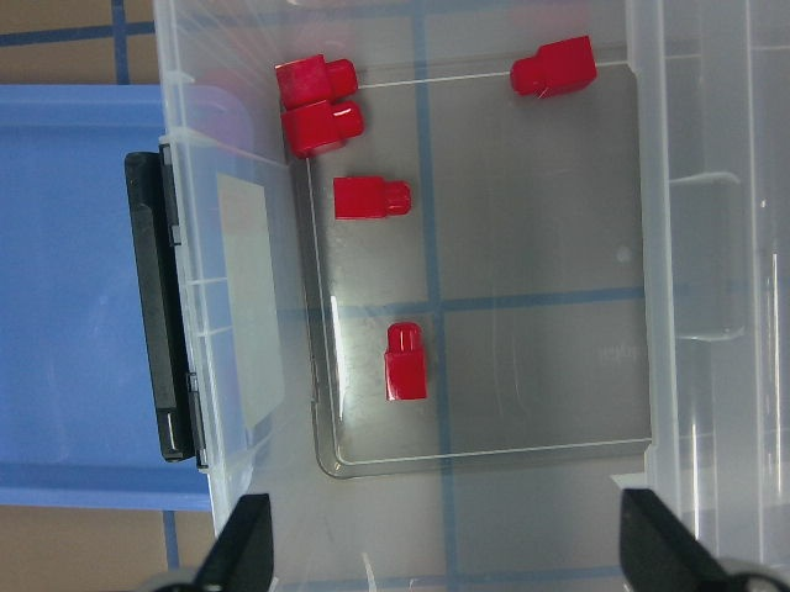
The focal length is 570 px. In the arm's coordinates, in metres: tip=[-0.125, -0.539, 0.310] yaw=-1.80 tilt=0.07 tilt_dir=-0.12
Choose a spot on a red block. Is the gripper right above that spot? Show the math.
Red block: pixel (561, 68)
Where the gripper would land: (420, 358)
Offset right in the picture ≈ 0.108 m
Offset up in the picture ≈ 0.214 m
Picture right, in the arm's axes = (cos(yaw), sin(yaw)) = (cos(-1.80), sin(-1.80)) = (-0.227, -0.974)
Picture up, in the arm's axes = (-sin(yaw), cos(yaw)) = (0.974, -0.227)
Move = offset right × picture right + offset up × picture up = 0.108 × (-0.227, -0.974) + 0.214 × (0.974, -0.227) = (0.184, -0.154) m
Goal = tip + move = (-0.125, -0.539) + (0.184, -0.154) = (0.059, -0.693) m
Length of the move = √(0.184² + (-0.154)²) = 0.240 m
Lined up (within 0.02 m)? 0.240 ≥ 0.02, so no
